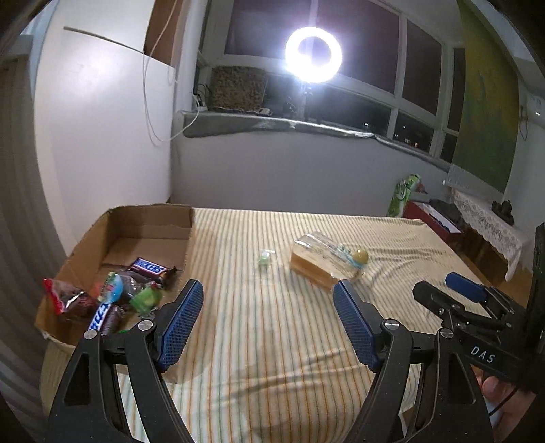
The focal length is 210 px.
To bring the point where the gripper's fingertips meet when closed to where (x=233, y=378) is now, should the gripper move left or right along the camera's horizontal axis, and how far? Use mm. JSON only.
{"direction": "left", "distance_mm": 33}

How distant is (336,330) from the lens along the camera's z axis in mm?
224

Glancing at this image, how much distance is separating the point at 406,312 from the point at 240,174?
74.7 centimetres

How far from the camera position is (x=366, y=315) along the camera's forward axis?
3.11 inches

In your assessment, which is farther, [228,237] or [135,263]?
[228,237]

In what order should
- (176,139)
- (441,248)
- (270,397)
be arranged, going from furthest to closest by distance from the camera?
1. (176,139)
2. (441,248)
3. (270,397)

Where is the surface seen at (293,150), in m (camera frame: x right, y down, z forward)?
(0.099, -0.308, 0.801)

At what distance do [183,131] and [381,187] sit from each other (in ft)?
3.104

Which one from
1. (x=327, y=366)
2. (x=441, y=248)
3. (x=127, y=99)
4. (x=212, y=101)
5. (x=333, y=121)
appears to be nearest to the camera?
(x=327, y=366)

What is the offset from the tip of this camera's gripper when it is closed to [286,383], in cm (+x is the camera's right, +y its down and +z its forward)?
(1.7, 11.8, 3.3)

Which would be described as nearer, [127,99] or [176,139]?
[127,99]

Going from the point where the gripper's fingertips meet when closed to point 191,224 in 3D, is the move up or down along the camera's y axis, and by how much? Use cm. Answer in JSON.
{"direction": "up", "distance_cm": 3.9}

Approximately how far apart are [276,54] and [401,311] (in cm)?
161.1

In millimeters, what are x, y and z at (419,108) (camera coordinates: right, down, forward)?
(1450, -1135, 1384)

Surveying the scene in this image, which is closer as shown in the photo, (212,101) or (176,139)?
(176,139)

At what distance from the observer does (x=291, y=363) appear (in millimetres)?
185

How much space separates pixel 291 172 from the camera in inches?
33.61

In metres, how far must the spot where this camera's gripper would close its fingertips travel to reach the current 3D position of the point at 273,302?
0.139

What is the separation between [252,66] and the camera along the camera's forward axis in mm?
1136

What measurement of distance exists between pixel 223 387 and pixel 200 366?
1.27 inches

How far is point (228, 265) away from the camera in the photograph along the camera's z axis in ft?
1.006

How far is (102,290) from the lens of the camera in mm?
178

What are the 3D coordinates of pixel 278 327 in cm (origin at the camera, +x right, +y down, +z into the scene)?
(1.1, 11.6, 22.3)

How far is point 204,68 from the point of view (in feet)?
3.530

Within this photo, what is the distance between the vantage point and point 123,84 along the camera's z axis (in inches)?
11.34

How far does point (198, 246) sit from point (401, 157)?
1025 millimetres

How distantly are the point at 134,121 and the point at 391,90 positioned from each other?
6.343ft
